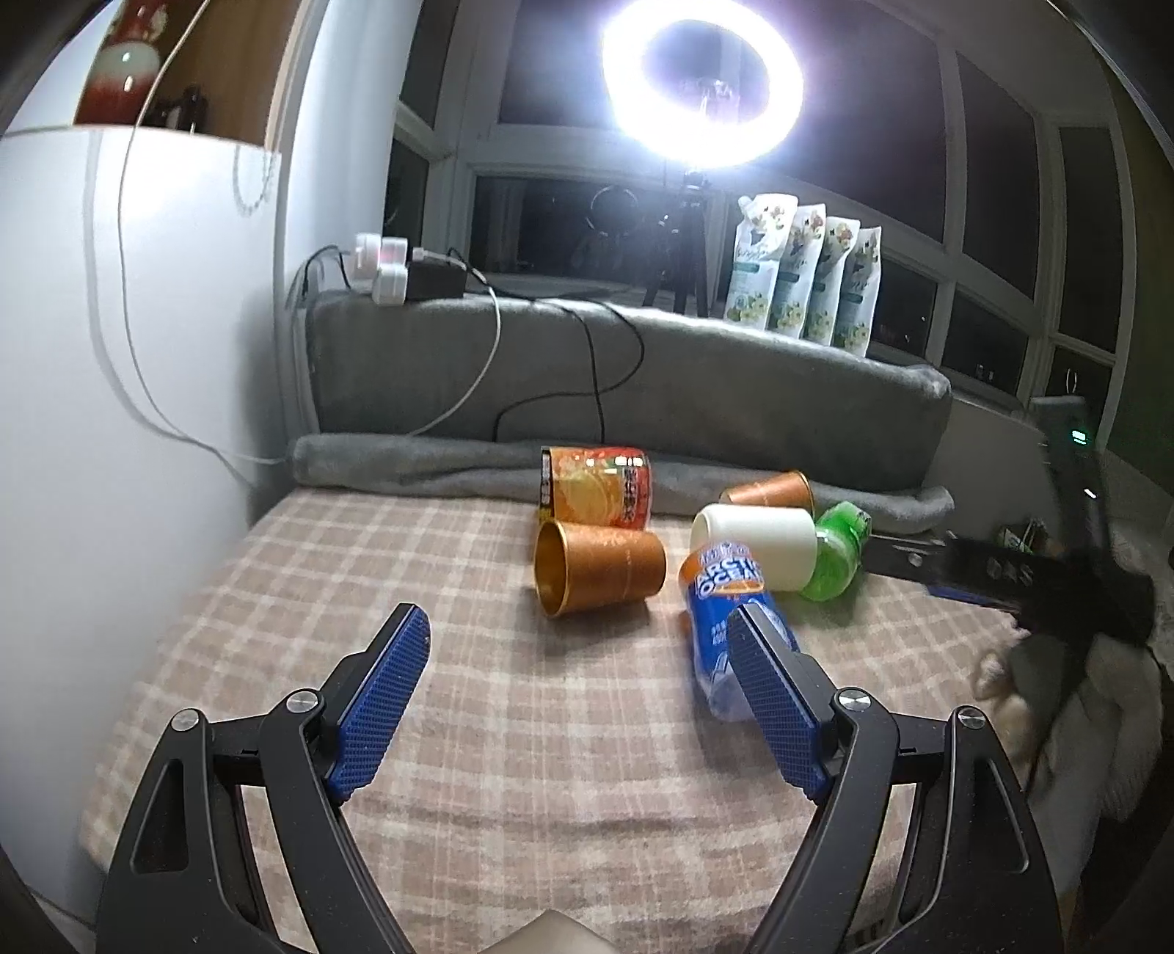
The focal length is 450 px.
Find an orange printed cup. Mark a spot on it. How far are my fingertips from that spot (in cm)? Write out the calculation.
Where the fingertips would meet: at (578, 606), depth ≈ 13.1 cm
Orange printed cup: at (588, 485), depth ≈ 37.9 cm
Forward = object depth − fingertip depth = 37.9 − 13.1 = 24.8 cm
Right of the fingertips ≈ 0.8 cm
Down from the fingertips ≈ -3.7 cm
Total distance = √(forward² + right² + down²) = √(24.8² + 0.8² + (-3.7)²) = 25.1 cm
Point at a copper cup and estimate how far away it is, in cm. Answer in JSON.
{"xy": [585, 568], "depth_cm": 30.0}
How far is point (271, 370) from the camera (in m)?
0.437
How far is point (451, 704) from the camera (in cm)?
24.2
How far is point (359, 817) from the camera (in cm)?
16.3
